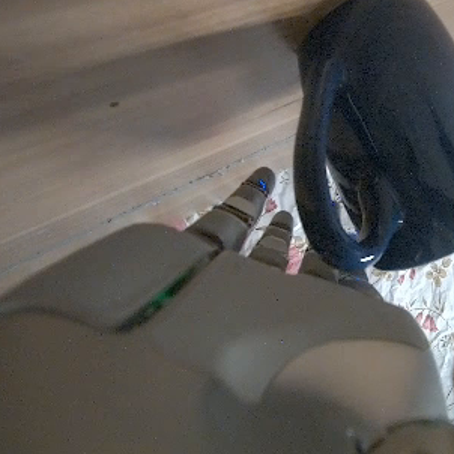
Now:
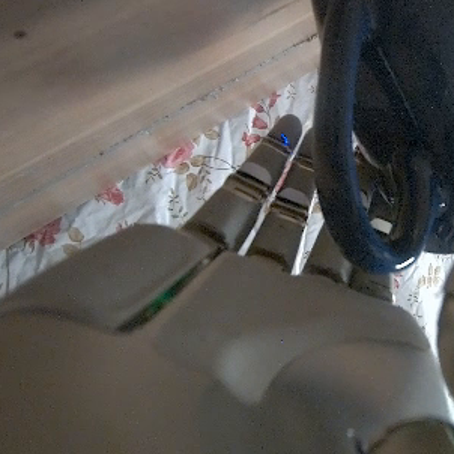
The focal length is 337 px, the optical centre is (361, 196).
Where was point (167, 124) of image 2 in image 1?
[168, 199]
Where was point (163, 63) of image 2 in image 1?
[184, 142]
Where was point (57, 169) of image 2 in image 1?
[60, 235]
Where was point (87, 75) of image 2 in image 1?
[125, 147]
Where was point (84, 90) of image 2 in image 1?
[117, 160]
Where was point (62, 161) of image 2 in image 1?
[68, 227]
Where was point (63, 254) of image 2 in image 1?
hidden
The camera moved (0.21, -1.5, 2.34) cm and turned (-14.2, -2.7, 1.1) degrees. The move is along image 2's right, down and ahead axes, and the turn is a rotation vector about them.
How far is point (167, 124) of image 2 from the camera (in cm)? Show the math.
Same point in image 1: (168, 199)
Lens distortion: small, but non-square pixels can throw off triangulation
Depth by eye ≈ 30.5 cm
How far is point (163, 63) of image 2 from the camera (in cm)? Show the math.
Same point in image 1: (184, 142)
Lens distortion: small, but non-square pixels can throw off triangulation
Depth by eye ≈ 16.7 cm
